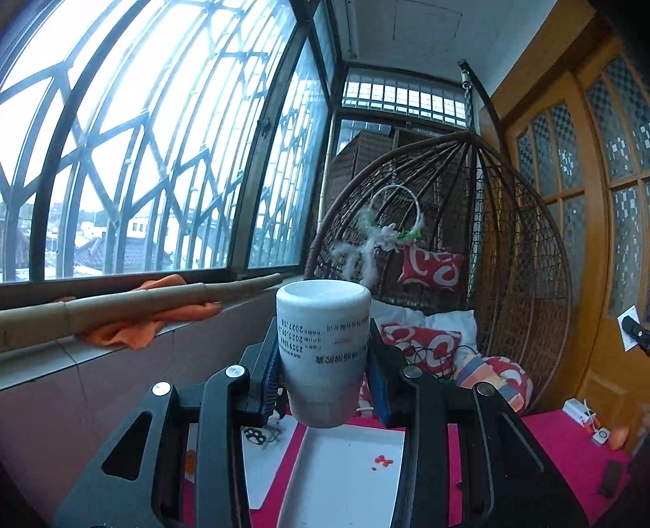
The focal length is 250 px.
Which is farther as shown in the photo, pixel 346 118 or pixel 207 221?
pixel 346 118

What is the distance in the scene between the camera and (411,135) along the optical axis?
1.476 meters

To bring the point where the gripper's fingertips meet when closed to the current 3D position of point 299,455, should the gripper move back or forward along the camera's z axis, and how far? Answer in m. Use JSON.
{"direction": "forward", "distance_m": 0.234}

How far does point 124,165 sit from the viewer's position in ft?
1.240

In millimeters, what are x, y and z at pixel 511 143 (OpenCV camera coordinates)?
(1197, -772, 1093)

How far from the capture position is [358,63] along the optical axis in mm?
1616

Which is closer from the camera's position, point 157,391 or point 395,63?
point 157,391

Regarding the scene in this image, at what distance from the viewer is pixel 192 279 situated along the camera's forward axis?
600 mm

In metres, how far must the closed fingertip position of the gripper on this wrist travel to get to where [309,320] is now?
0.052

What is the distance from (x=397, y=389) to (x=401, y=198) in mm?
1033

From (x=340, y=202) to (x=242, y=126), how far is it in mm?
474

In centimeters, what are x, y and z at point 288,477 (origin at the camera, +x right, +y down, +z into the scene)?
(-6.0, 38.0, 32.7)

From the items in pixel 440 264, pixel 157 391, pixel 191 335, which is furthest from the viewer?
pixel 440 264

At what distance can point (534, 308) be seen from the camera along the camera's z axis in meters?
0.738

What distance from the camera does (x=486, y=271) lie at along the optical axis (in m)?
1.275

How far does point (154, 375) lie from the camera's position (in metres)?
0.295

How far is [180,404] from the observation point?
0.062 m

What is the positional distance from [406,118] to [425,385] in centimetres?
207.8

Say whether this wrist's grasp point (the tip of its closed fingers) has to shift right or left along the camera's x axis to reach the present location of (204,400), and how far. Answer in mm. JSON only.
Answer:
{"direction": "left", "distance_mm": 34}

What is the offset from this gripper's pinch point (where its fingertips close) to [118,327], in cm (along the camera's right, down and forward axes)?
(-28.7, 5.3, 12.9)

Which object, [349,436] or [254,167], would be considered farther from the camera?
[254,167]

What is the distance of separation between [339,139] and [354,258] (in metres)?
1.236

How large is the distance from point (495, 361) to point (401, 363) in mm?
920

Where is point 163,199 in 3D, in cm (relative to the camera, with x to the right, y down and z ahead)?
(-40.1, -16.8, 52.5)

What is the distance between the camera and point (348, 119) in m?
1.681

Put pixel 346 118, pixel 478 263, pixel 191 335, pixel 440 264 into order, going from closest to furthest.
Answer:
pixel 191 335 → pixel 440 264 → pixel 478 263 → pixel 346 118

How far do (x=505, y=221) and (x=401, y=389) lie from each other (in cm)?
132.0
